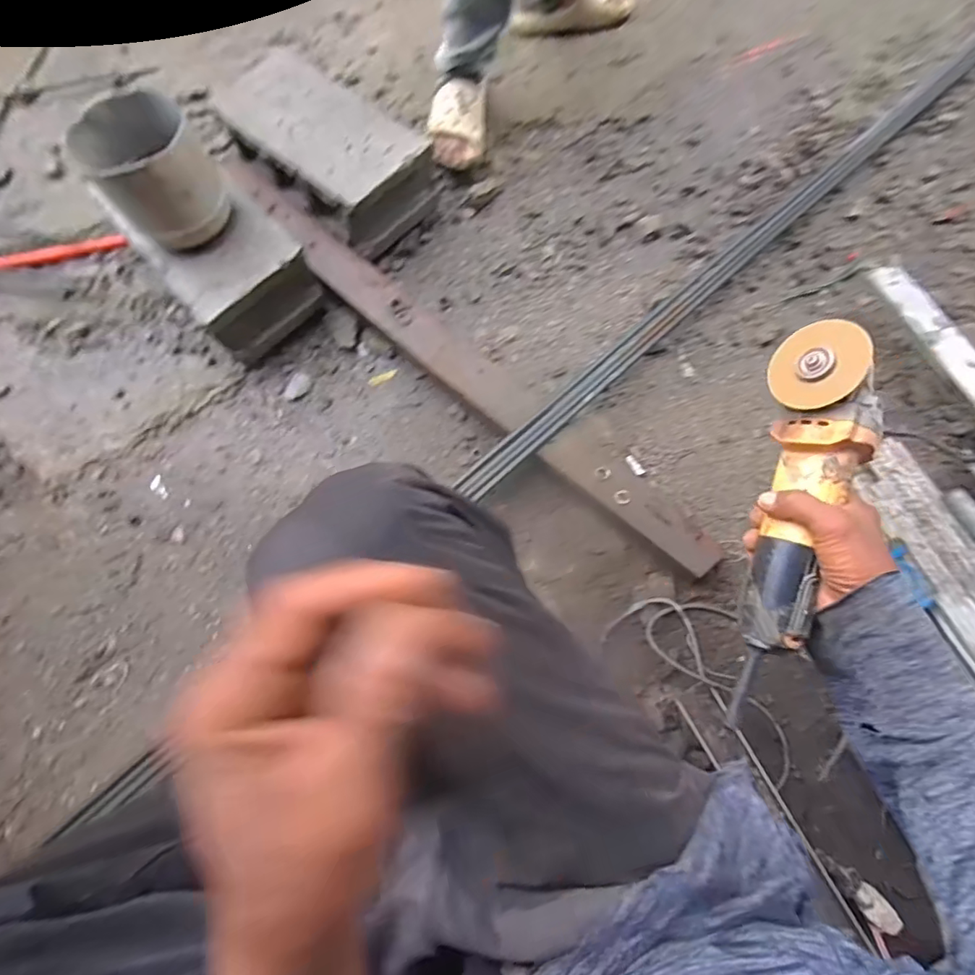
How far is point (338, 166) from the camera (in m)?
0.856
